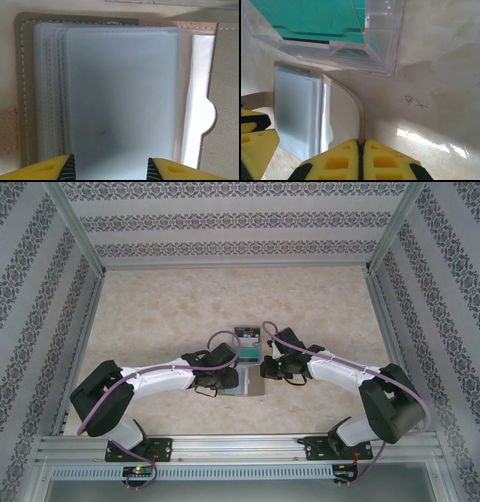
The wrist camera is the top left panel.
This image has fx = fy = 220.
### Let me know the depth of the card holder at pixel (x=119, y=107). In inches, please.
4.1 in

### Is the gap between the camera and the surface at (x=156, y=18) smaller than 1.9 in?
no

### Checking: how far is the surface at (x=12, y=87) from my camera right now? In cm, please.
9.9 cm

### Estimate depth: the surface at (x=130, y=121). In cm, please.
10.8 cm

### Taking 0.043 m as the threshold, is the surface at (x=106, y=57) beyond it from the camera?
yes

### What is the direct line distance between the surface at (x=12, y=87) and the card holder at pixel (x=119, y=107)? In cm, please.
5.0 cm

